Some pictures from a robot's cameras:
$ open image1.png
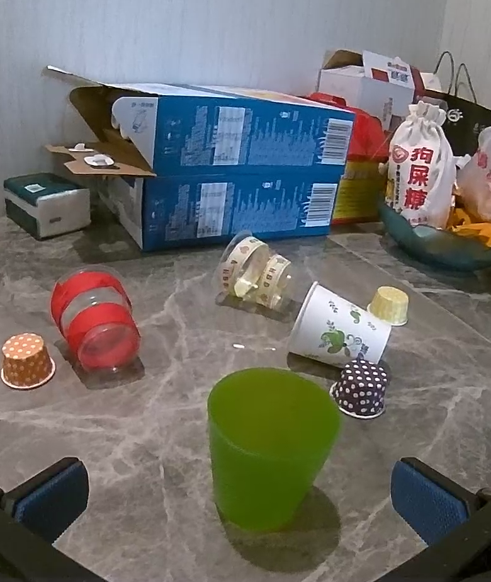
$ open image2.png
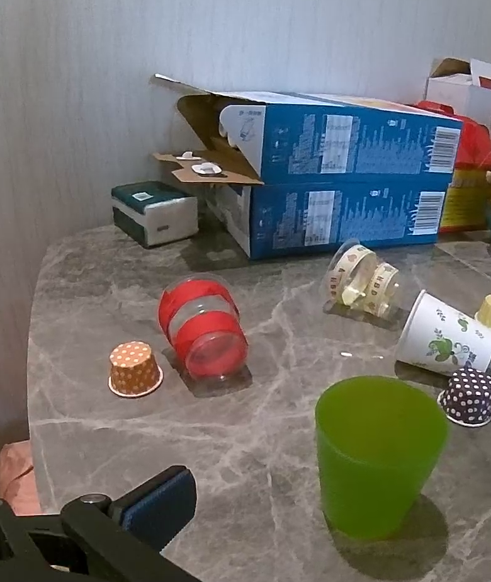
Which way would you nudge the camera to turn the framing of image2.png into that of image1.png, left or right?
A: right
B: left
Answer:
A: right
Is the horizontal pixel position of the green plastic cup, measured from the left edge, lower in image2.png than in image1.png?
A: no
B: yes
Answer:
A: no
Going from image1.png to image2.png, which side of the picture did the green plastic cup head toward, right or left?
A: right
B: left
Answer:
A: right
